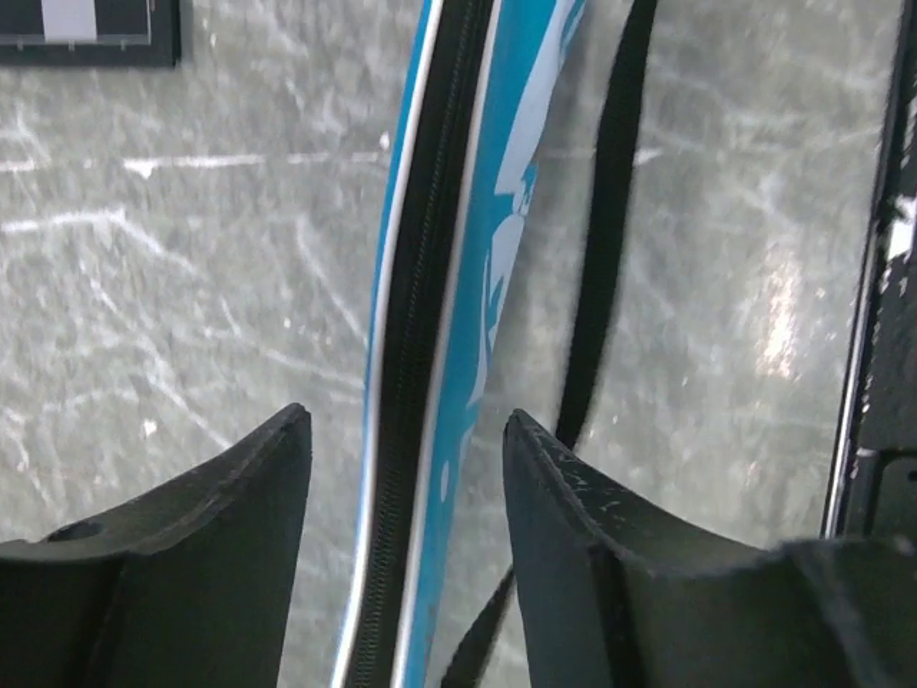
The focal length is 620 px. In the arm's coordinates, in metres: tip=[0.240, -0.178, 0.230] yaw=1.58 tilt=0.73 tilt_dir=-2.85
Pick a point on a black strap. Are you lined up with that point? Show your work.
Black strap: at (623, 99)
Where the gripper would land, going straight down: (518, 308)
Gap right in the picture: about 0.052 m
Gap up in the picture: about 0.114 m
Picture right, in the arm's axes = (cos(yaw), sin(yaw)) = (cos(1.58), sin(1.58)) = (-0.009, 1.000)
Picture up, in the arm's axes = (-sin(yaw), cos(yaw)) = (-1.000, -0.009)
Move = gap right * picture right + gap up * picture up = 0.052 * (-0.009, 1.000) + 0.114 * (-1.000, -0.009) = (-0.114, 0.051) m
Goal = tip + move = (0.240, -0.178) + (-0.114, 0.051) = (0.126, -0.127) m
Length of the move = sqrt((-0.114)^2 + 0.051^2) = 0.125 m
Lined up (within 0.02 m)? 0.125 >= 0.02, so no
